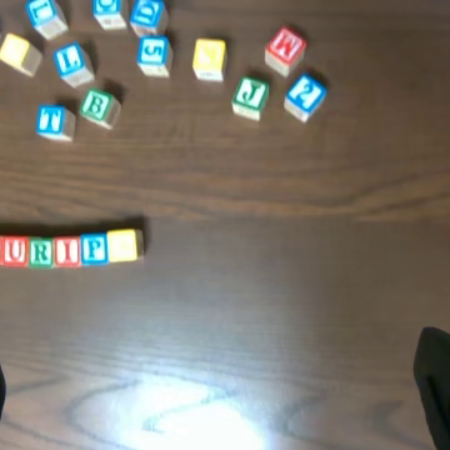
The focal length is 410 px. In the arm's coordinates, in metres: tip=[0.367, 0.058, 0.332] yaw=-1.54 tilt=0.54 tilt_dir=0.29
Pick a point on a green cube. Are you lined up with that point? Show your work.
Green cube: at (251, 94)
Spot straight below the gripper: (245, 285)
Gap right in the image ≈ 0.008 m
Gap up in the image ≈ 0.192 m
Image right, in the arm's axes = (cos(yaw), sin(yaw)) = (cos(-1.54), sin(-1.54)) = (0.031, -1.000)
Image up, in the arm's axes = (-sin(yaw), cos(yaw)) = (1.000, 0.031)
Move = gap right · image right + gap up · image up = 0.008 · (0.031, -1.000) + 0.192 · (1.000, 0.031) = (0.192, -0.002) m
Target = tip + move = (0.367, 0.058) + (0.192, -0.002) = (0.559, 0.056) m
Distance to move = √(0.192² + (-0.002)²) = 0.192 m
Lined up (within 0.02 m)? 0.192 ≥ 0.02, so no
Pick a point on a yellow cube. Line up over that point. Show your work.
Yellow cube: at (126, 245)
Spot straight below the gripper: (245, 285)
Gap right in the image ≈ -0.121 m
Gap up in the image ≈ 0.041 m
Image right, in the arm's axes = (cos(yaw), sin(yaw)) = (cos(-1.54), sin(-1.54)) = (0.031, -1.000)
Image up, in the arm's axes = (-sin(yaw), cos(yaw)) = (1.000, 0.031)
Move = gap right · image right + gap up · image up = -0.121 · (0.031, -1.000) + 0.041 · (1.000, 0.031) = (0.037, 0.122) m
Target = tip + move = (0.367, 0.058) + (0.037, 0.122) = (0.404, 0.180) m
Distance to move = √(0.037² + 0.122²) = 0.127 m
Lined up before the move (within 0.02 m)? 0.127 ≥ 0.02, so no
